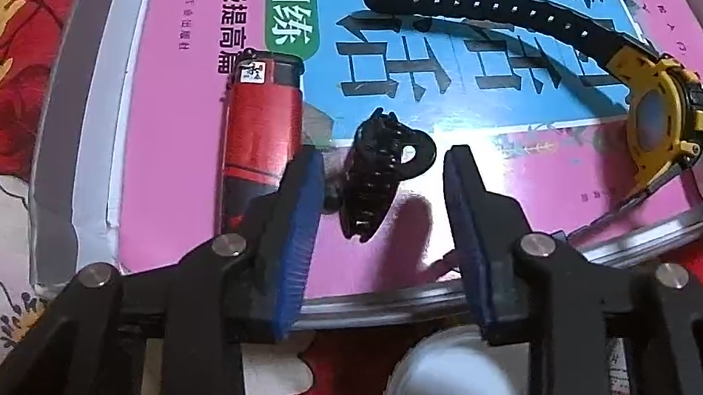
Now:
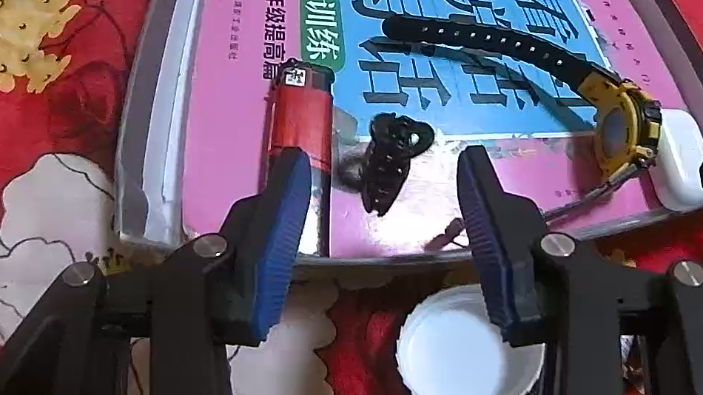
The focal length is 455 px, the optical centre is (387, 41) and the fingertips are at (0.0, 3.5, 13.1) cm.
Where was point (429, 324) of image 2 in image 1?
[425, 371]
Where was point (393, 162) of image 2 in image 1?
[382, 177]
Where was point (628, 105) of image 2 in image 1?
[669, 87]
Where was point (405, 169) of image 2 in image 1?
[393, 182]
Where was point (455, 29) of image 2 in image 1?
out of view
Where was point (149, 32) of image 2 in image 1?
[71, 29]
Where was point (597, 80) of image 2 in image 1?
[630, 55]
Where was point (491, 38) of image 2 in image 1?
[500, 6]
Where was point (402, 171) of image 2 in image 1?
[391, 185]
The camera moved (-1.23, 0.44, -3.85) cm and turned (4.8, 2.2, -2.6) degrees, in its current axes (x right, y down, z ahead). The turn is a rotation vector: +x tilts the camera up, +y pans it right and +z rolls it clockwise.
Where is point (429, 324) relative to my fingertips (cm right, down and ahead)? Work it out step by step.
In image 1: (425, 371)
Lens distortion: too large to triangulate
Depth: about 13.2 cm
Right of the camera: about 1.4 cm
Down from the camera: about 9.6 cm
Offset = (right, down, depth) - fingertips = (1.4, 9.6, 13.2) - (0.0, 3.5, 13.1) = (1.4, 6.1, 0.1) cm
Between the fingers? no
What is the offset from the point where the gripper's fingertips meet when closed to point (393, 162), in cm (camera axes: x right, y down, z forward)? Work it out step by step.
In image 1: (382, 177)
Lens distortion: small
With the camera's turn undone = (382, 177) rotated by (-4.8, -2.2, 2.6) degrees = (357, 219)
Parallax in y = 219 - 162 = 57 px
Pixels from centre = 219 - 41 = 178 px
Depth = (focal length * move down - pixels from centre * move ahead) / parallax = (455 * 0.44 - 178 * (-3.85)) / 57 = (200.2 - (-685.3)) / 57 = 885.5 / 57 = 15.5 cm
Right of the camera = (x - centre x) * depth / focal length = (393 - 387) * 15.5 / 455 = 0.2 cm
Down from the camera = (y - centre y) * depth / focal length = (162 - 41) * 15.5 / 455 = 4.1 cm
Offset = (right, down, depth) - fingertips = (0.2, 4.1, 15.5) - (0.0, 3.5, 13.1) = (0.2, 0.6, 2.4) cm
Between the fingers? no
